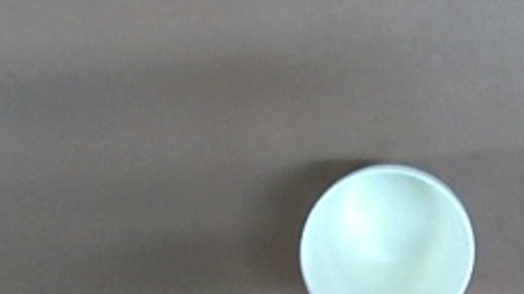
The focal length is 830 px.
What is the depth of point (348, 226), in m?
0.436
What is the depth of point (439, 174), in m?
0.436
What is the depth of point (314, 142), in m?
0.436
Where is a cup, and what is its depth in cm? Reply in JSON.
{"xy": [385, 254], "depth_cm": 43.9}
